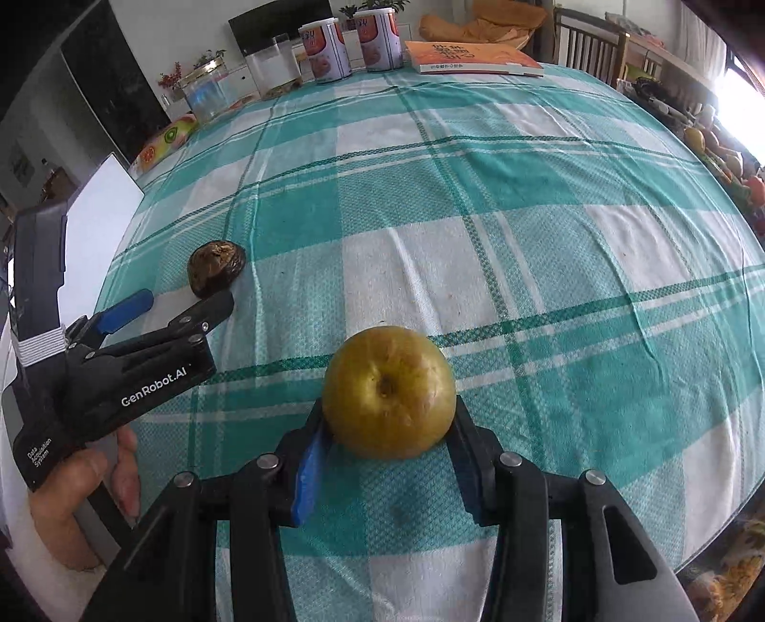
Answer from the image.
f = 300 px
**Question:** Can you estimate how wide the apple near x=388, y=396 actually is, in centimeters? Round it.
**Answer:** I'd put it at 4 centimeters.

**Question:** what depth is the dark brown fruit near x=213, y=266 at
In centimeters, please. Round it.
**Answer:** About 16 centimeters from the camera.

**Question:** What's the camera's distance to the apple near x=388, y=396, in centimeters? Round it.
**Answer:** Close to 9 centimeters.

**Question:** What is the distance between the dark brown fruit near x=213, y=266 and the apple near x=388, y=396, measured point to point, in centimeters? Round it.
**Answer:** Somewhere around 14 centimeters.

